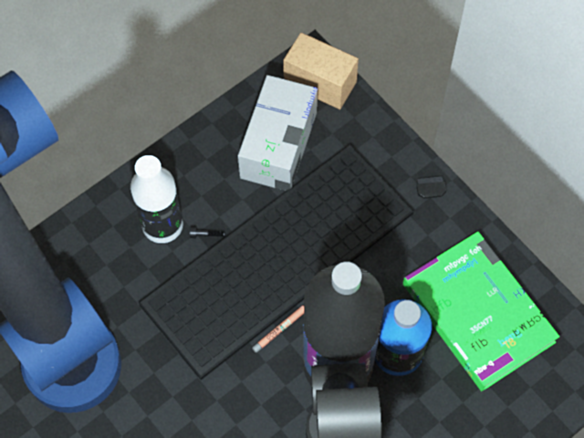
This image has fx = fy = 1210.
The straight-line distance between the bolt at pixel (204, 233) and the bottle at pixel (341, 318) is 0.36 m.
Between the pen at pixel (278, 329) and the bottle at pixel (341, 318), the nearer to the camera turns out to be the bottle.
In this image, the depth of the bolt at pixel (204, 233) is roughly 1.60 m.
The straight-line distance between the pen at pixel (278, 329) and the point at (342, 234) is 0.15 m.
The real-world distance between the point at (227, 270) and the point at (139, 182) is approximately 0.18 m.
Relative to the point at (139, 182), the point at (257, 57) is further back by 1.29 m.
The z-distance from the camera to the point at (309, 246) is 1.58 m.
